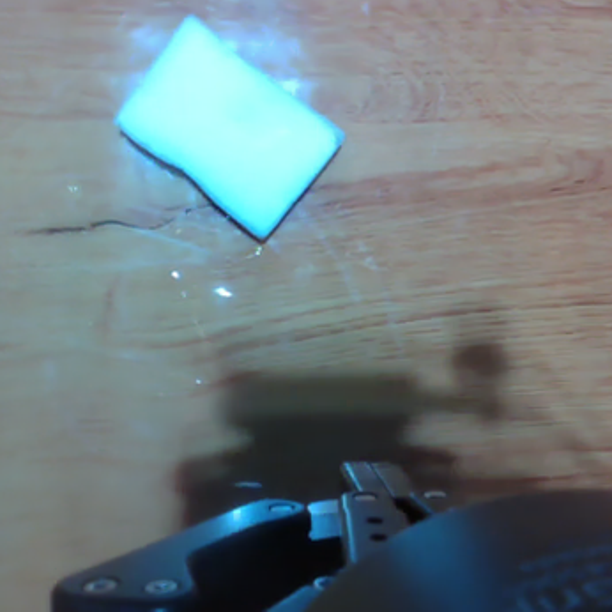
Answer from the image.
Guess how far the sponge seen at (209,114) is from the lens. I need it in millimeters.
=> 389 mm.
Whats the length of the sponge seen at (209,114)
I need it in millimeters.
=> I make the sponge seen at (209,114) about 94 mm.
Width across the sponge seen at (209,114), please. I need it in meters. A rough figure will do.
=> Approximately 0.06 m.
